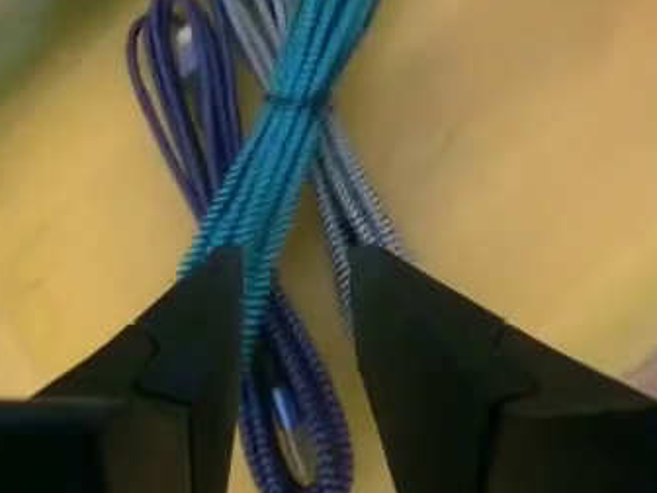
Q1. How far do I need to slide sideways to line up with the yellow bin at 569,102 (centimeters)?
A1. right 7.9 cm

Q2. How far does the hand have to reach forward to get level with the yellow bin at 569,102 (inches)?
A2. 2.8 in

